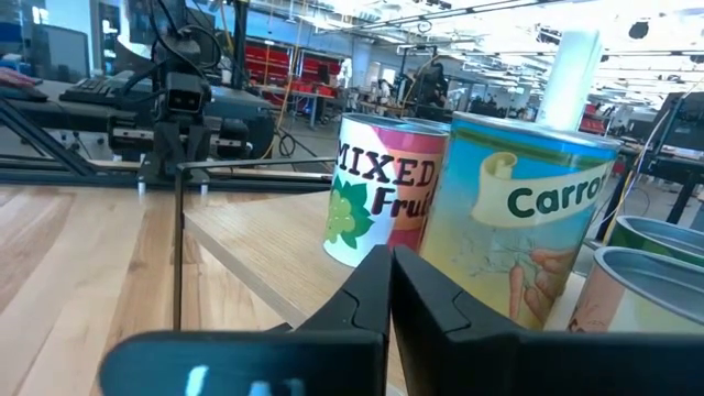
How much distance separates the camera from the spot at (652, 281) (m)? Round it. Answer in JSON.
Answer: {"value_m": 0.17}
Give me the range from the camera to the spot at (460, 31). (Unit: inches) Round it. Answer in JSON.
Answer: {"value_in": 191}
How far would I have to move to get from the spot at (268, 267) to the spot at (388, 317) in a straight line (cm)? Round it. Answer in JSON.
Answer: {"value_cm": 14}
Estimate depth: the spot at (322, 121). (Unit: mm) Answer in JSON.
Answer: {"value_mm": 5158}
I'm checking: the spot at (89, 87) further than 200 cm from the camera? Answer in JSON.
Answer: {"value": false}
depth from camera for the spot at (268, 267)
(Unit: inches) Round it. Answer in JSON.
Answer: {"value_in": 8}
